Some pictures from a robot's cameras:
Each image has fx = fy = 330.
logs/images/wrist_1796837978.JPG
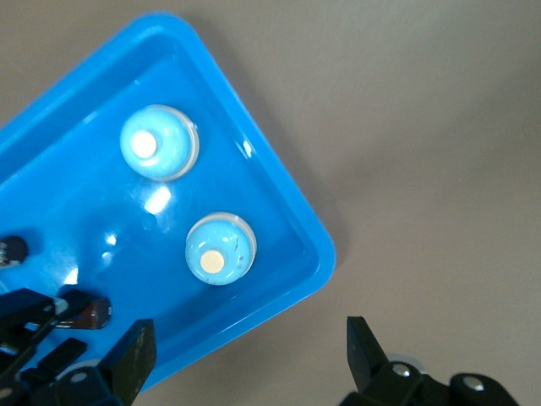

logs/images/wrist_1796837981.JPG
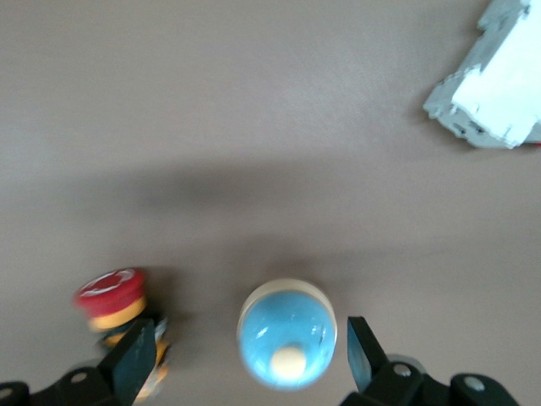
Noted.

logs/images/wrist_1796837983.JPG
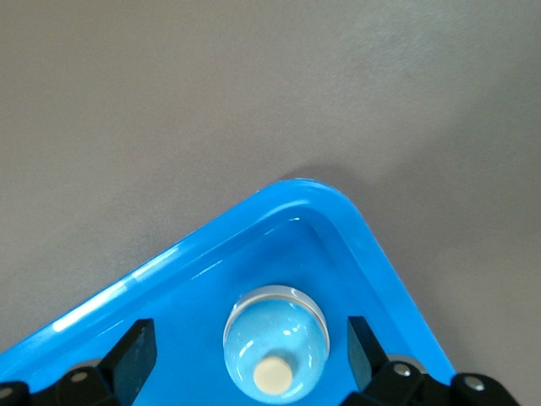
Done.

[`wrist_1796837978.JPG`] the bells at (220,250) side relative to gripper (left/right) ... Left.
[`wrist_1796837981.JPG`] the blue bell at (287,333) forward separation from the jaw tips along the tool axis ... 1.8 cm.
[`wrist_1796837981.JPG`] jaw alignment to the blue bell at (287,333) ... Right: 1.9 cm, down: 1.5 cm.
